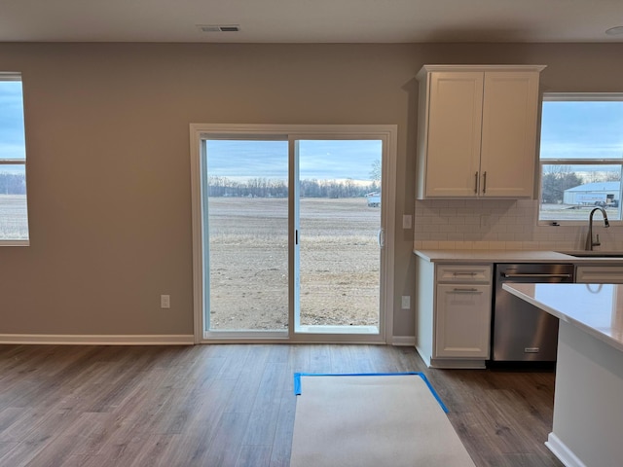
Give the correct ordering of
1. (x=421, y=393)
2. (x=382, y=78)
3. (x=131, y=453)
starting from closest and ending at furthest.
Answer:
(x=131, y=453) → (x=421, y=393) → (x=382, y=78)

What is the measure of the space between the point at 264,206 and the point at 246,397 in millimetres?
1657

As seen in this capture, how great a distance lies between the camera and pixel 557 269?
300 cm

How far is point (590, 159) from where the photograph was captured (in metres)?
3.55

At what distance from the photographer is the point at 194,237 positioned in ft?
11.6

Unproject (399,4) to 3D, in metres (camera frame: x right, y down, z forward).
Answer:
(0.60, -1.55, 2.70)

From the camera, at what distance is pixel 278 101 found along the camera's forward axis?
3.46 metres

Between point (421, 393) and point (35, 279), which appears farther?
point (35, 279)

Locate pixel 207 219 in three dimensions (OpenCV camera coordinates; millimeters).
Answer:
(-948, -129, 3648)

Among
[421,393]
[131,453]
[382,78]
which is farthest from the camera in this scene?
[382,78]

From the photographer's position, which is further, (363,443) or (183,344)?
(183,344)

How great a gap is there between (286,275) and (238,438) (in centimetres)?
165

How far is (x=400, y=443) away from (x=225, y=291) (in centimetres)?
212

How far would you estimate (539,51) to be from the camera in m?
3.40

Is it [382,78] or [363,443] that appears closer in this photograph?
[363,443]

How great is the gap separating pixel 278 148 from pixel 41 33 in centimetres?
211

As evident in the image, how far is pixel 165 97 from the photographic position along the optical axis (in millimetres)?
3457

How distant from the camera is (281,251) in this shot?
367cm

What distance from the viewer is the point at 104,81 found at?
11.3ft

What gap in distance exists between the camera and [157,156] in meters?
3.50

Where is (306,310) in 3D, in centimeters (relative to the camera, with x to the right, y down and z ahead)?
(-5, 72, 373)

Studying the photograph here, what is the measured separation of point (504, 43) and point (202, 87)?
2.60 meters

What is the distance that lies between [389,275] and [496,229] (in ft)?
3.36
